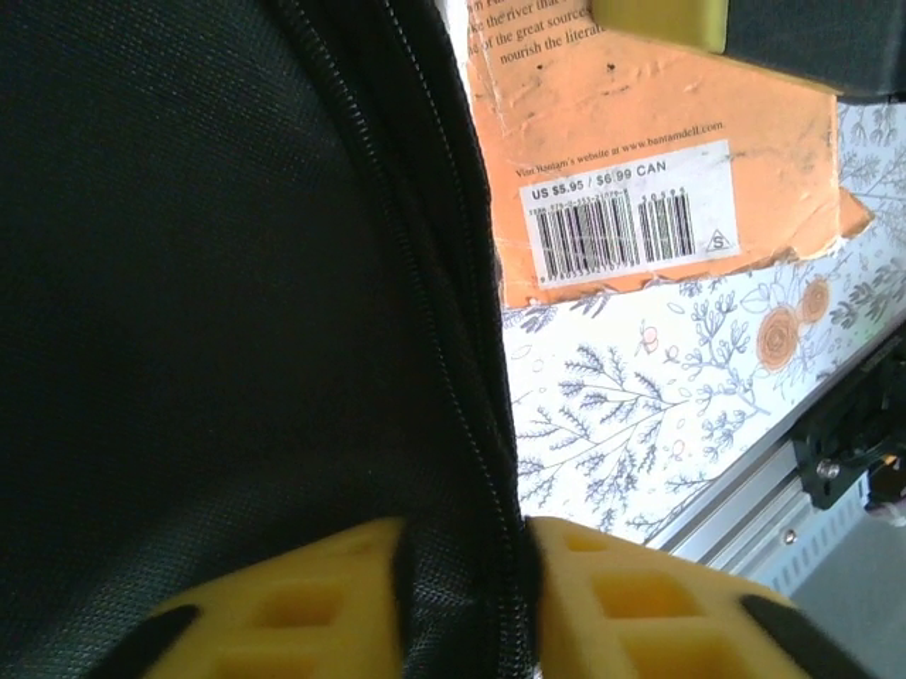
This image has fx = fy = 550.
Input: Quick check: fingertips to the bag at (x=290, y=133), along the approach axis, how far?
Output: 3.6 cm
Input: Which side of the fingers is the zipper at (x=507, y=623) on, and how far over?
Output: 0.6 cm right
Input: how far left-right is the bag relative to the hand
Output: 3.2 cm left
